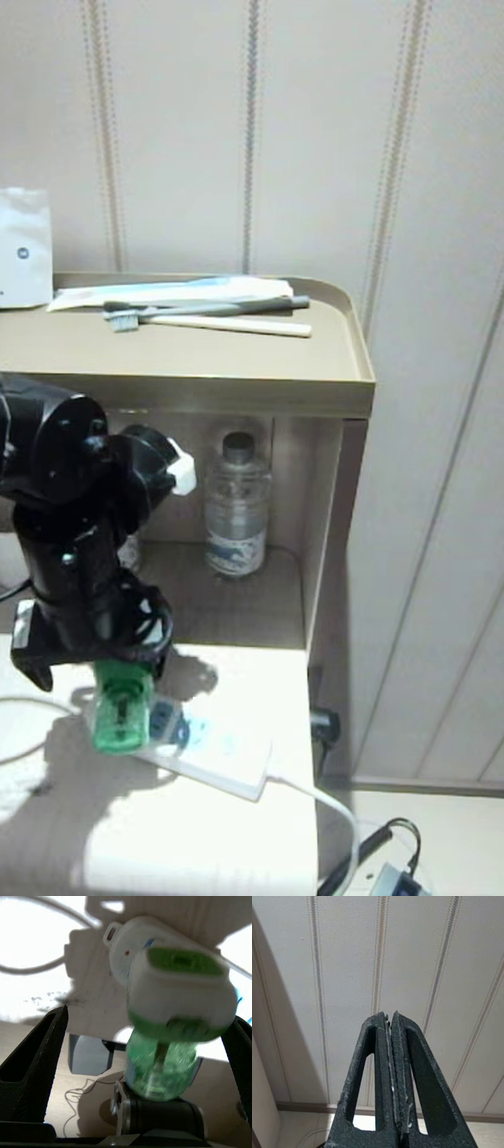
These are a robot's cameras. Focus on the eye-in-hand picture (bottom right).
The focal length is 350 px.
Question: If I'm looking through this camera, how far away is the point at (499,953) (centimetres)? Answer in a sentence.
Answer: The camera is separated from the point at (499,953) by 64.6 centimetres.

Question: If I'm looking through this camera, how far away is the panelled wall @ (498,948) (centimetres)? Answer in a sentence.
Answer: The camera is separated from the panelled wall @ (498,948) by 63.8 centimetres.

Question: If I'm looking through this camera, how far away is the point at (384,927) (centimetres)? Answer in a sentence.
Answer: The camera is separated from the point at (384,927) by 63.0 centimetres.

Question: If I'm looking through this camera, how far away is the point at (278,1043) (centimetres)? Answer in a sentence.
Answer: The camera is separated from the point at (278,1043) by 91.6 centimetres.

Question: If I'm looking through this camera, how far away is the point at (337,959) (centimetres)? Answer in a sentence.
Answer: The camera is separated from the point at (337,959) by 69.3 centimetres.

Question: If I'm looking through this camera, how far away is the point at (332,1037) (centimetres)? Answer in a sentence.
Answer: The camera is separated from the point at (332,1037) by 87.8 centimetres.

